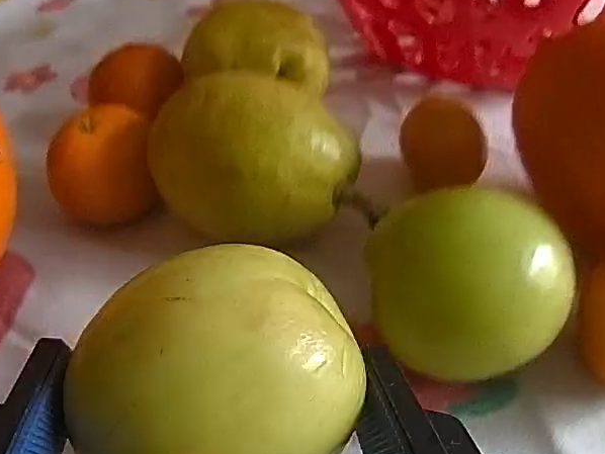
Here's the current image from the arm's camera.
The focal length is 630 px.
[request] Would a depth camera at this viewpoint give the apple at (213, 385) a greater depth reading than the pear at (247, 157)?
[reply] no
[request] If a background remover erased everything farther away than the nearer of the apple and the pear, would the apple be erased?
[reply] no
